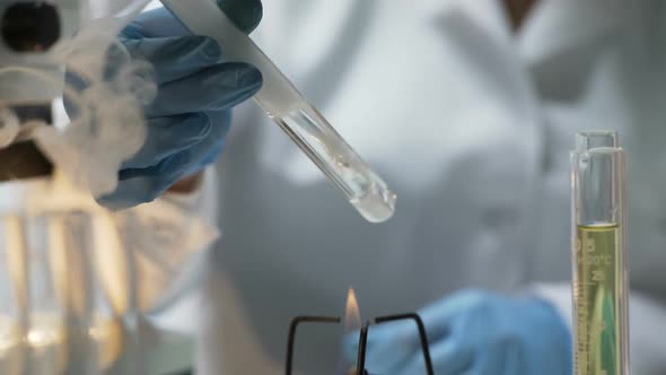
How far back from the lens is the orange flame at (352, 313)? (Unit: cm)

The orange flame at (352, 313) sits about 67.0 cm away.

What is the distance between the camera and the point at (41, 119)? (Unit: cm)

I'd estimate 75.9 cm.

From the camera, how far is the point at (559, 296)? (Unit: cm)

Approximately 94.1 cm.

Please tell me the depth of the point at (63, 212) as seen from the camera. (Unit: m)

Around 1.003 m.

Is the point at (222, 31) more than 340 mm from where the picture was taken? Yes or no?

yes

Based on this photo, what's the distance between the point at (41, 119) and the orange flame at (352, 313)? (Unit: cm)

I'd say 23.4 cm.

